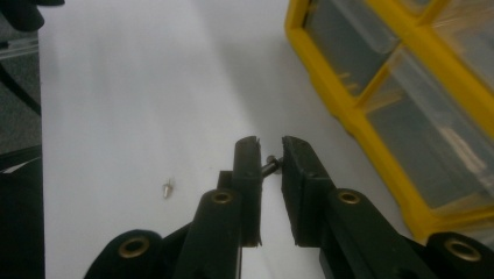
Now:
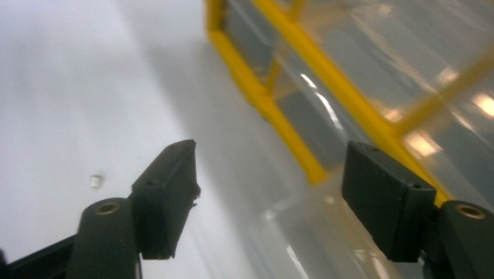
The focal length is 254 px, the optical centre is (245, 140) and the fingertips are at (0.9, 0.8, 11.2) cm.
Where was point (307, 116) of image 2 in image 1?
[411, 137]
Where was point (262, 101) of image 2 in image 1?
[351, 114]
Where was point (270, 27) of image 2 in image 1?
[386, 30]
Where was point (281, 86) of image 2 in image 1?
[379, 97]
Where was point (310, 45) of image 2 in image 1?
[445, 55]
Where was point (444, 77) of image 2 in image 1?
out of view
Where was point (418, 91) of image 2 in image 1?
out of view
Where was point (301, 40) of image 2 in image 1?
[432, 47]
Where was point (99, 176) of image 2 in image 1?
[169, 185]
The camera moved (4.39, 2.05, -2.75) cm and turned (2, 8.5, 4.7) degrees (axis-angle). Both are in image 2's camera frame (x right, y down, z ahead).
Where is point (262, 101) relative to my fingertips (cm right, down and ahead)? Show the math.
Same point in image 1: (351, 114)
Lens distortion: small
Without the rotation = (351, 114) rotated by (-2, -8.5, -4.7) degrees = (307, 117)
Disparity in x = 307 - 262 = 45 px
Pixels from centre = 307 - 245 = 62 px
Depth = (focal length * move right - pixels from centre * move ahead) / disparity = (254 * 4.39 - 62 * (-2.75)) / 45 = (1115.06 - (-170.5)) / 45 = 1285.56 / 45 = 28.6 cm
Right of the camera = (x - centre x) * depth / focal length = (262 - 245) * 28.6 / 254 = 1.9 cm
Down from the camera = (y - centre y) * depth / focal length = (101 - 140) * 28.6 / 254 = -4.4 cm
Offset = (right, down, depth) - fingertips = (1.9, -4.4, 28.6) - (0.9, 0.8, 11.2) = (1.0, -5.2, 17.4) cm
Would closing now pinch that exact spot? no
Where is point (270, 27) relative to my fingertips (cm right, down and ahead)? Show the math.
Same point in image 1: (386, 30)
Lens distortion: small
Without the rotation = (386, 30) rotated by (-2, -8.5, -4.7) degrees = (330, 38)
Disparity in x = 330 - 270 = 60 px
Pixels from centre = 330 - 245 = 85 px
Depth = (focal length * move right - pixels from centre * move ahead) / disparity = (254 * 4.39 - 85 * (-2.75)) / 60 = (1115.06 - (-233.75)) / 60 = 1348.81 / 60 = 22.5 cm
Right of the camera = (x - centre x) * depth / focal length = (270 - 245) * 22.5 / 254 = 2.2 cm
Down from the camera = (y - centre y) * depth / focal length = (27 - 140) * 22.5 / 254 = -10.0 cm
Offset = (right, down, depth) - fingertips = (2.2, -10.0, 22.5) - (0.9, 0.8, 11.2) = (1.3, -10.8, 11.3) cm
Would closing now pinch that exact spot? no
